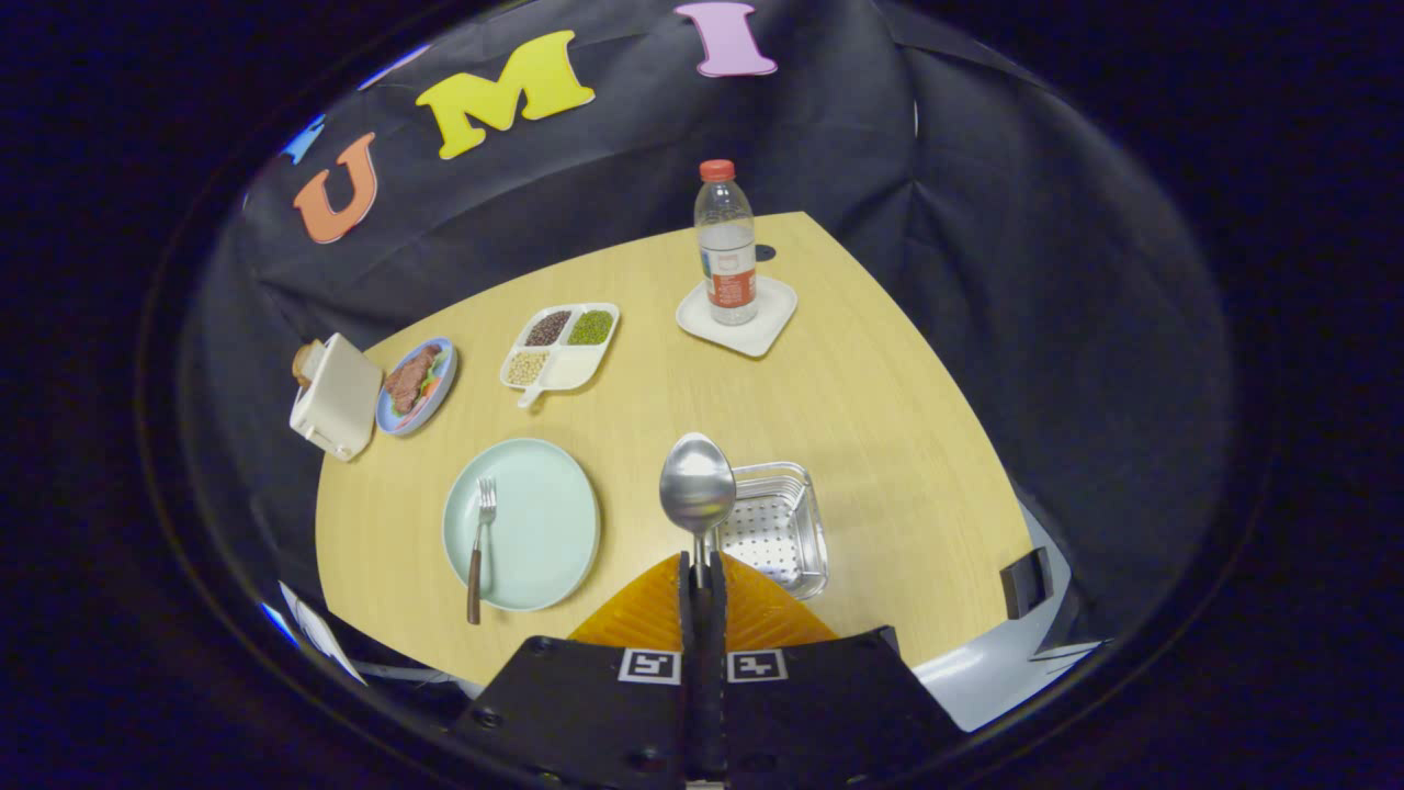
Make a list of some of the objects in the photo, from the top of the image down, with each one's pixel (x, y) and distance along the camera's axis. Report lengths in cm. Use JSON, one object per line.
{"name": "plastic bottle", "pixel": [723, 215], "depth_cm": 29.8}
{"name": "white divided dish", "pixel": [777, 301], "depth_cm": 44.9}
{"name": "white divided dish", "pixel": [566, 367], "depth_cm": 42.4}
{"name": "blue oval plate", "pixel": [434, 388], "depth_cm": 42.8}
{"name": "fork with brown handle", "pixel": [487, 504], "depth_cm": 32.3}
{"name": "metal perforated tray", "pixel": [773, 526], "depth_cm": 28.3}
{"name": "light green plate", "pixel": [541, 542], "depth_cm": 29.7}

